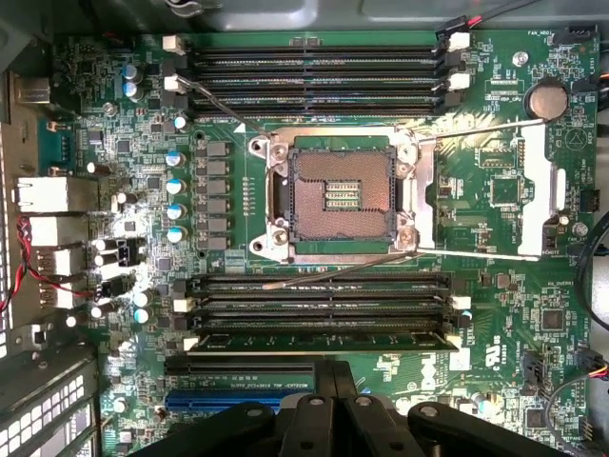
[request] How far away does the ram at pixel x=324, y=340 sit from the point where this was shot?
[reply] 20.0 cm
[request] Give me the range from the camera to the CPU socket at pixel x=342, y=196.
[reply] 21.0 cm
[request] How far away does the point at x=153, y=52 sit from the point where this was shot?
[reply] 20.8 cm
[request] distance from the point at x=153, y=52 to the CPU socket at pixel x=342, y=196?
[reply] 13.3 cm
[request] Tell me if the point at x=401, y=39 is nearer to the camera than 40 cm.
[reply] yes
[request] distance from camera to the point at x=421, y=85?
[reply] 20.4 cm
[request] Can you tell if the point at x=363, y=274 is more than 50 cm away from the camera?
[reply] no
